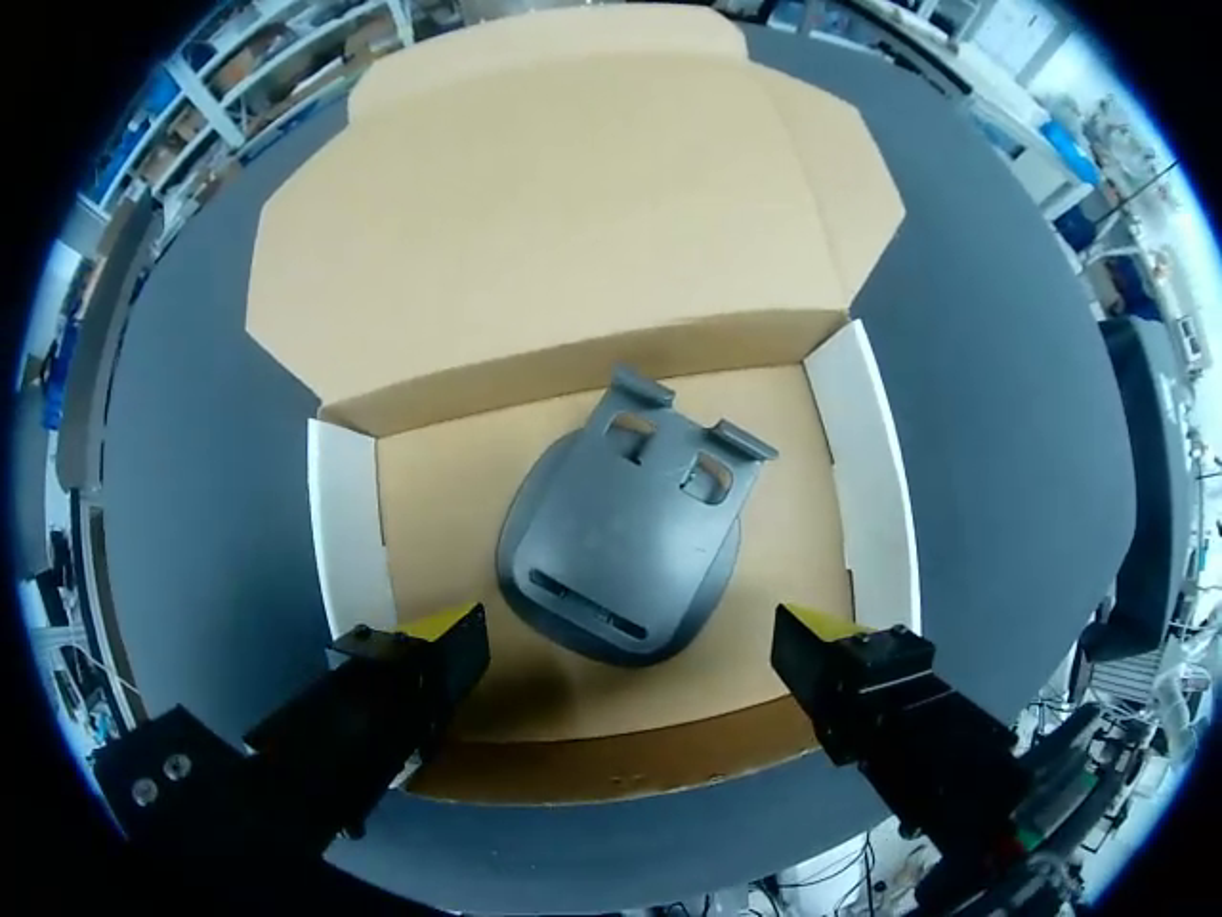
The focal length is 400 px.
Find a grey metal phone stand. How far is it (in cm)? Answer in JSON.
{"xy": [623, 532], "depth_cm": 13.4}
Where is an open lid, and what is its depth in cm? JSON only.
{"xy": [556, 193], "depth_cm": 10.9}
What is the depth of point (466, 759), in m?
0.124
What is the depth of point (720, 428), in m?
0.127
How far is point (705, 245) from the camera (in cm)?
11.6
